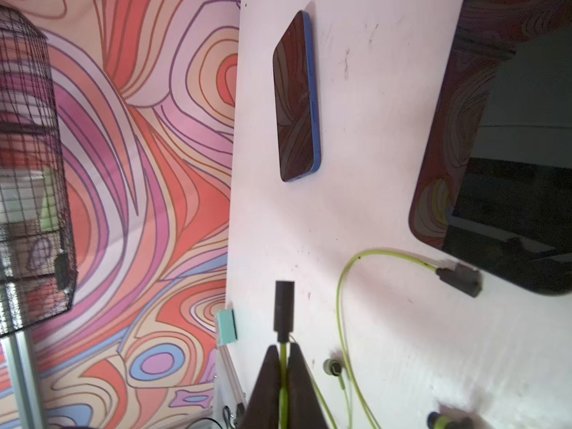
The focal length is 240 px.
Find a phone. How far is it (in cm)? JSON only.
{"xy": [293, 55], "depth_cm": 25.8}
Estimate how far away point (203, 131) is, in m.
0.507
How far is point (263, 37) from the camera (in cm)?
34.7
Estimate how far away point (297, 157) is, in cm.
26.0
